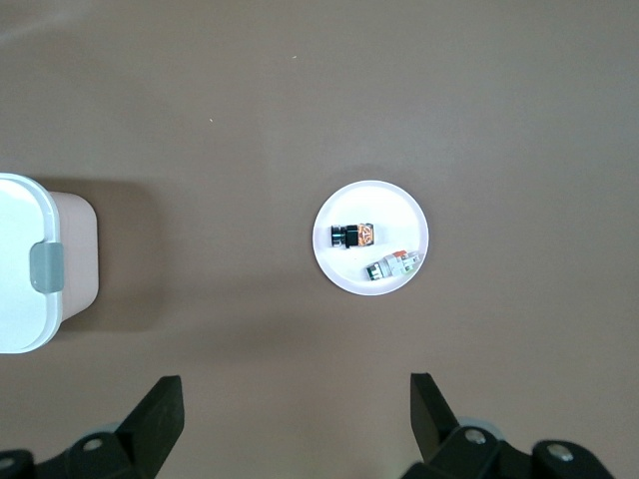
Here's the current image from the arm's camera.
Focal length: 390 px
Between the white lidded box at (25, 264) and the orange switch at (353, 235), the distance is 17.7 in.
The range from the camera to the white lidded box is 19.3 in.
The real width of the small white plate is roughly 7.3 in.
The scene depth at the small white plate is 24.6 in.
